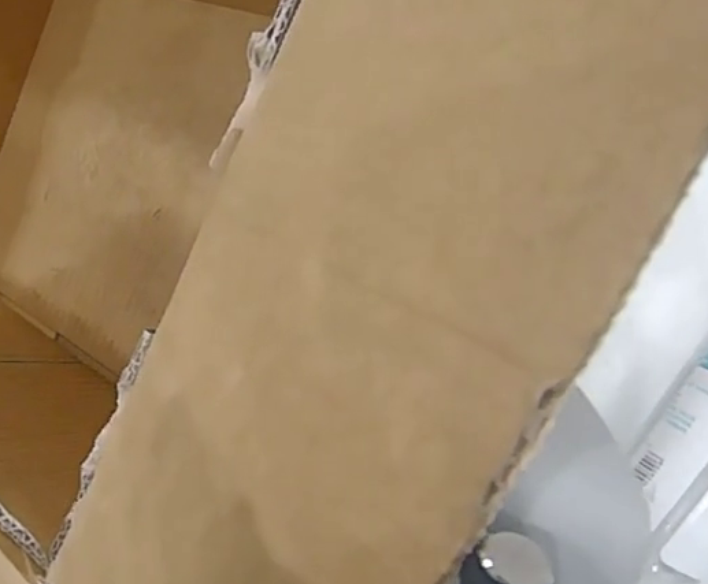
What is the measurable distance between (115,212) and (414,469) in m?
0.324

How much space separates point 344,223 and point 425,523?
5.1 centimetres

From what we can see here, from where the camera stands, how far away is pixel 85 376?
14.11 inches

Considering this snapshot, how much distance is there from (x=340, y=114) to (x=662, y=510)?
0.623ft

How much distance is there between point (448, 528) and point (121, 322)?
312 millimetres

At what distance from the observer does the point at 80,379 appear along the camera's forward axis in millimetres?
350

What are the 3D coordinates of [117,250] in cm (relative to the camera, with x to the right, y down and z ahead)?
(-13.8, -2.2, 37.7)

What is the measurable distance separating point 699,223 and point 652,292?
3.0 centimetres

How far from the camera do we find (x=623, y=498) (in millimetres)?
92

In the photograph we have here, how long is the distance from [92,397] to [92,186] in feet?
0.444

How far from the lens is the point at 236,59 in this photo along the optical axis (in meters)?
0.357

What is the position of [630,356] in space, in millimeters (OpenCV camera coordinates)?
(103, 26, 291)

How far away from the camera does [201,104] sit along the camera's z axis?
363 mm

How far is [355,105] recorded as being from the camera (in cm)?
12.6

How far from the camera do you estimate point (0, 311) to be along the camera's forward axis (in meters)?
0.395

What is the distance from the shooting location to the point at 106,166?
0.386 meters

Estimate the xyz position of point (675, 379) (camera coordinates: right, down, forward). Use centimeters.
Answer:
(11.6, 3.4, 28.5)

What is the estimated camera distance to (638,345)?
0.953 feet
